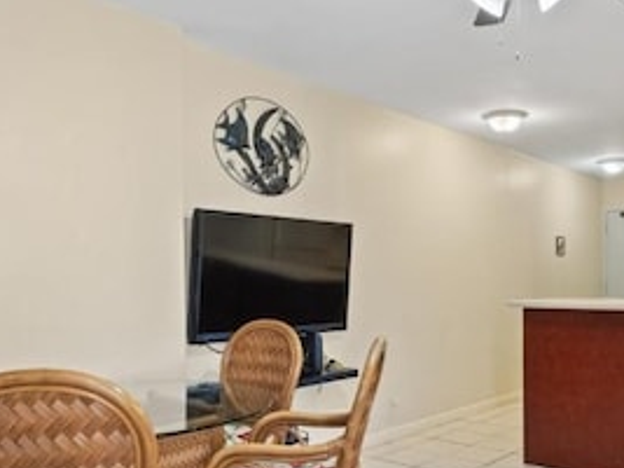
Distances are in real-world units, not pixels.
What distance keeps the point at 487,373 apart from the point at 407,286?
4.52 feet

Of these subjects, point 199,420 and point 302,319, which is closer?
point 199,420

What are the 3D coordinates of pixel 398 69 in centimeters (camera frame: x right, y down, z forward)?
(53, -96, 379)

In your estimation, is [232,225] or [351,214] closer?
[232,225]

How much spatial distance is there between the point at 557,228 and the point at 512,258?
1.02 m

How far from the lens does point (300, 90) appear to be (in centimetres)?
406

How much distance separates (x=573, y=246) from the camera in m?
6.74

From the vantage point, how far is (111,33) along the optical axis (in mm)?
3089

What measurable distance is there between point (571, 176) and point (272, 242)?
4.41 meters

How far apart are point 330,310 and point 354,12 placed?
1761 millimetres

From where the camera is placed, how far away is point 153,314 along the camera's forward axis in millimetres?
3184

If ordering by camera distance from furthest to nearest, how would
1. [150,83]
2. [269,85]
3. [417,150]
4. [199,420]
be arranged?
[417,150] → [269,85] → [150,83] → [199,420]

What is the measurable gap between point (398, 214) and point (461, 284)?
3.24ft

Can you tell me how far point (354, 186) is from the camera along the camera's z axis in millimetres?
4331

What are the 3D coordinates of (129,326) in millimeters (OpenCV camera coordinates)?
(-814, 435, 3089)

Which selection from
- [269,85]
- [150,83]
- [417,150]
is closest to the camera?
[150,83]

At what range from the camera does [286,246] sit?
12.2 ft

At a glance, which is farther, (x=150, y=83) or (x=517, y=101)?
(x=517, y=101)

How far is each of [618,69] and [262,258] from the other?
2348 mm

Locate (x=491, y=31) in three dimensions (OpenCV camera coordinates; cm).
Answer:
(92, -101, 318)

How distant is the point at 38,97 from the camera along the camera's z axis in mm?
2848

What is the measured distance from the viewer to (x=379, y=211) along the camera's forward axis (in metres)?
4.49

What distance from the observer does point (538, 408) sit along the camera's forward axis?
11.8 ft
